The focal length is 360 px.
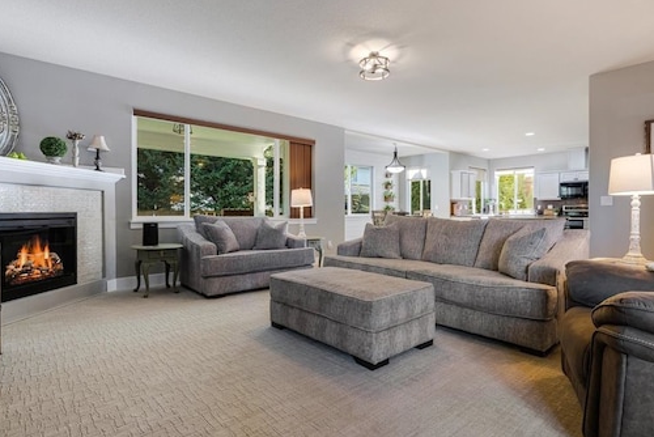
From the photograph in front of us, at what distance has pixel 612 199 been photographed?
152 inches

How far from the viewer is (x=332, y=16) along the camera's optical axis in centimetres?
292

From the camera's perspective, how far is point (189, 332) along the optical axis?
300 centimetres

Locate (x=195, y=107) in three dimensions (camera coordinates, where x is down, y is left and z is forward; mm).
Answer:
(-1571, 1850, 5217)

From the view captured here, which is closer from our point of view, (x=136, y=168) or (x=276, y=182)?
(x=136, y=168)

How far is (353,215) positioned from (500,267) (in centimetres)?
658

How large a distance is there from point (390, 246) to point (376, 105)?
8.27 ft

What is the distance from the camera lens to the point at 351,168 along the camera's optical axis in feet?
31.0

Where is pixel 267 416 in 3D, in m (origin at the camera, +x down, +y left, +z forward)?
(0.96, 0.28, 1.77)

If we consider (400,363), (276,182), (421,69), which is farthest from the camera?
(276,182)

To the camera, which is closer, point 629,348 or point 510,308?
point 629,348

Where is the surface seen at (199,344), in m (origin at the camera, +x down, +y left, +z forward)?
(0.93, 0.93, 2.73)

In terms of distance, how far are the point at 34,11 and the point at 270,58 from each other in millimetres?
1918

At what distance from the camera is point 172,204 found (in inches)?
209

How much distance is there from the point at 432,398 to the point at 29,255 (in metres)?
3.97

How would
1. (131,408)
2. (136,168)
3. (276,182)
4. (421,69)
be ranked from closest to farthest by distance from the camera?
(131,408) → (421,69) → (136,168) → (276,182)

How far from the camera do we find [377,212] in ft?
28.6

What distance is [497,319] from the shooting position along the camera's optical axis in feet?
8.36

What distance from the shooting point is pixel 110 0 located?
9.25 ft

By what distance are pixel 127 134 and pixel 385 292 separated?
13.2 feet

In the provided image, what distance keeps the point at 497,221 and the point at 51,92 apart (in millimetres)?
4981

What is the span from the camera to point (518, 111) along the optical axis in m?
5.63
